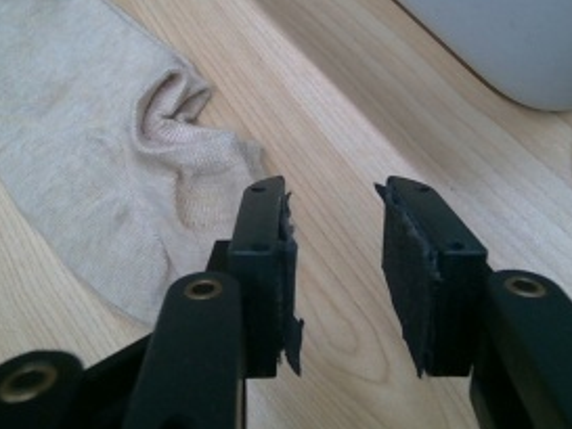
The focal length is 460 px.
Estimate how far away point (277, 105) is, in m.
0.185
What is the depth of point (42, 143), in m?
0.187
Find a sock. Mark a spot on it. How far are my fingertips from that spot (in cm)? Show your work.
Where the fingertips would meet: at (332, 208), depth ~ 11.2 cm
Sock: at (76, 97), depth ~ 19.3 cm
Ahead = object depth - fingertip depth = 19.3 - 11.2 = 8.1 cm
Right of the fingertips ~ -10.2 cm
Down from the fingertips ~ -4.2 cm
Total distance = sqrt(ahead**2 + right**2 + down**2) = sqrt(8.1**2 + (-10.2)**2 + (-4.2)**2) = 13.7 cm
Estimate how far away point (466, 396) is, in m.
0.151
